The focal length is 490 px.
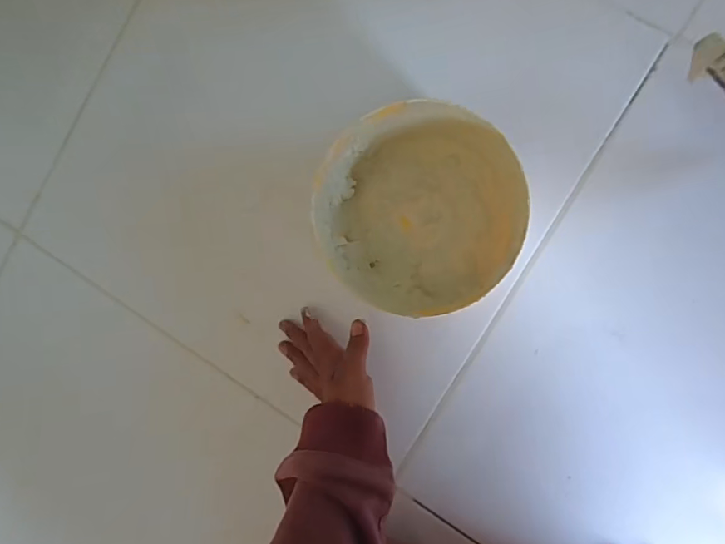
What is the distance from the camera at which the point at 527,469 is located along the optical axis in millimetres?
483

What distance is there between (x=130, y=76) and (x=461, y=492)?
1.785ft

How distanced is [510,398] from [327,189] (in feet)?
0.882

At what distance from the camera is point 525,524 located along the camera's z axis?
1.583 feet

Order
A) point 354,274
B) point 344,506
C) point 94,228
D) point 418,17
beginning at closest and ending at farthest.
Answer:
point 344,506 → point 354,274 → point 418,17 → point 94,228

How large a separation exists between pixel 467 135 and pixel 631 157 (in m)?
0.151

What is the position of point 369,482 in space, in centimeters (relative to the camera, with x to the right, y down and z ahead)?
(0.5, 15.9, 37.2)

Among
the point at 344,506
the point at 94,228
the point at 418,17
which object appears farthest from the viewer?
the point at 94,228

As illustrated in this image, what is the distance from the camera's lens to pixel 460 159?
1.549 ft

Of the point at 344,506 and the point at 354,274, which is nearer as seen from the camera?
the point at 344,506

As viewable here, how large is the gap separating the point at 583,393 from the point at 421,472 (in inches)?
6.91

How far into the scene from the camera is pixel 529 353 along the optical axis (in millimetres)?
475

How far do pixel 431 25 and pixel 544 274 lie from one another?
0.274 meters

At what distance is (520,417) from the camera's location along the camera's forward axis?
1.586ft

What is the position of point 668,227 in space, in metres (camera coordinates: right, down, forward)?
(0.282, -0.041, 0.455)

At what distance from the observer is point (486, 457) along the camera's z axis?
0.489m

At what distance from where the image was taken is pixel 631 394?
0.466 meters

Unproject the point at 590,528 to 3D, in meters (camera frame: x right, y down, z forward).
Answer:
(0.217, 0.244, 0.469)

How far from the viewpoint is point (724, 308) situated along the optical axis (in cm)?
45.0

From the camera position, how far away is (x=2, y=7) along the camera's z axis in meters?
0.870

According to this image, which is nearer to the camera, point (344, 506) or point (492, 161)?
point (344, 506)

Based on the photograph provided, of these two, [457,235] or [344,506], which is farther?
[457,235]

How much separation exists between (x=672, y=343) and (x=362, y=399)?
29.5 centimetres
